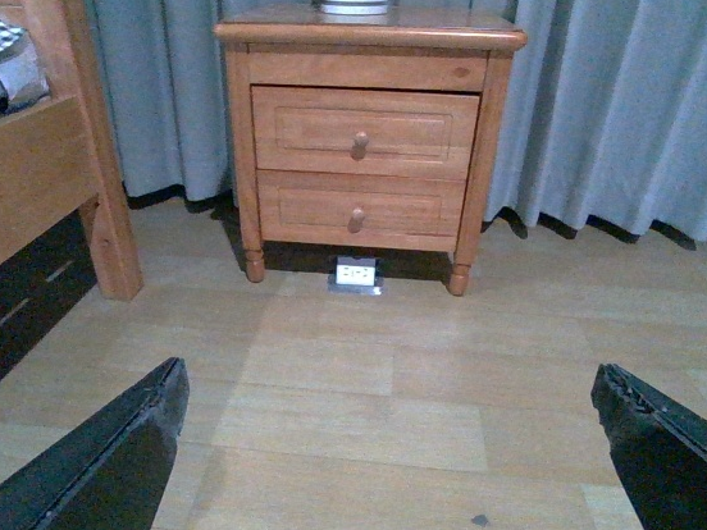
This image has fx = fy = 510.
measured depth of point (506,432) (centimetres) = 75
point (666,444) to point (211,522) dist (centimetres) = 64
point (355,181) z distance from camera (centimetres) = 91
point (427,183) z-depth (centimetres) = 90
